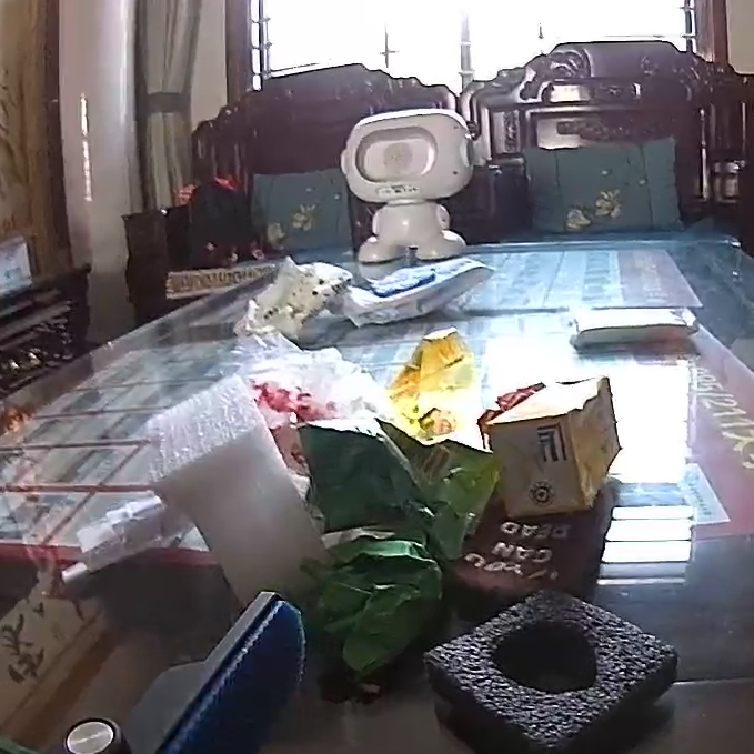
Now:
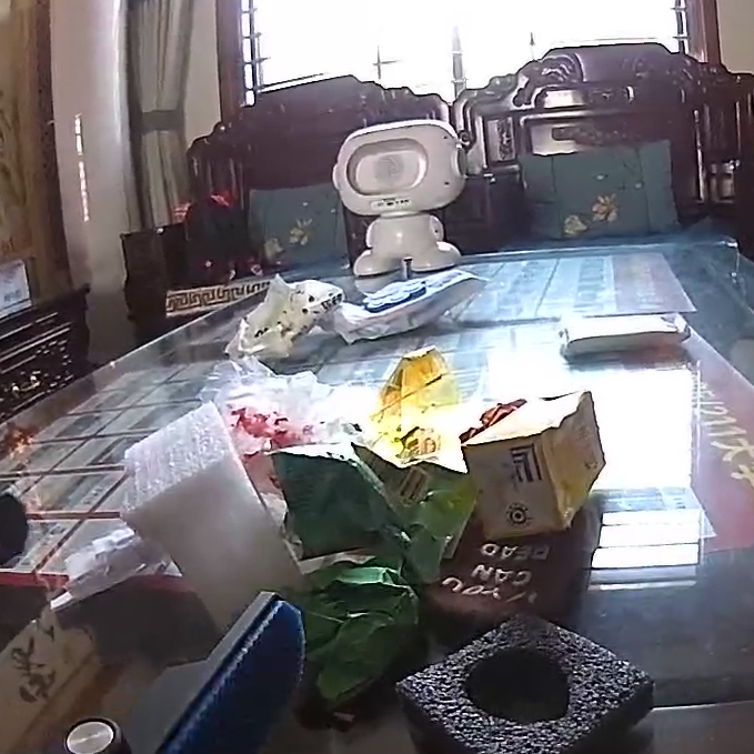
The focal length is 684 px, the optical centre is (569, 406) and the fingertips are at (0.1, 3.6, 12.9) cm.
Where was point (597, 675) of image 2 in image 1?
[623, 647]
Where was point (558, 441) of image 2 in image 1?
[580, 423]
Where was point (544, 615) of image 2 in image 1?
[568, 591]
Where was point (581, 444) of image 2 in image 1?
[599, 428]
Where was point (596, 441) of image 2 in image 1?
[612, 426]
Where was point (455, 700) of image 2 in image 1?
[484, 670]
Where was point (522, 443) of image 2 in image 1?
[548, 423]
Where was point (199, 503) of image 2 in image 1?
[228, 473]
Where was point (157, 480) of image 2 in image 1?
[185, 449]
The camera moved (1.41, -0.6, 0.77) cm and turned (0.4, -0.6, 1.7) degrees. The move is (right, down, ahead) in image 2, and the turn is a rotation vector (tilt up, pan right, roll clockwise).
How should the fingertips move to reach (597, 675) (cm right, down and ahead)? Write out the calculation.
Match in image 1: (623, 647)
Lens distortion: small
Corrected for the turn = (623, 647) rotated by (-0.4, 0.6, -1.7) degrees = (638, 651)
Disparity in x = 638 − 597 = 41 px
Pixels from centre = 638 − 569 = 69 px
Depth = (focal length × move right − pixels from centre × move ahead) / disparity = (684 × 1.41 − 69 × 0.77) / 41 = (964.44 − 53.13) / 41 = 911.31 / 41 = 22.2 cm
Right of the camera ≈ 1.0 cm
Down from the camera ≈ 9.3 cm
Offset = (right, down, depth) − fingertips = (1.0, 9.3, 22.2) − (0.1, 3.6, 12.9) = (0.9, 5.7, 9.3) cm
Between the fingers? no
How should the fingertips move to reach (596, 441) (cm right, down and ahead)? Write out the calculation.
Match in image 1: (612, 426)
Lens distortion: small
Corrected for the turn = (612, 426) rotated by (-0.4, 0.6, -1.7) degrees = (620, 429)
Disparity in x = 620 − 596 = 24 px
Pixels from centre = 620 − 569 = 51 px
Depth = (focal length × move right − pixels from centre × move ahead) / disparity = (684 × 1.41 − 51 × 0.77) / 24 = (964.44 − 39.27) / 24 = 925.17 / 24 = 38.5 cm
Right of the camera = (x − centre x) × depth / focal length = (596 − 569) × 38.5 / 684 = 1.5 cm
Down from the camera = (y − centre y) × depth / focal length = (441 − 406) × 38.5 / 684 = 2.0 cm
Offset = (right, down, depth) − fingertips = (1.5, 2.0, 38.5) − (0.1, 3.6, 12.9) = (1.4, -1.6, 25.6) cm
Between the fingers? no
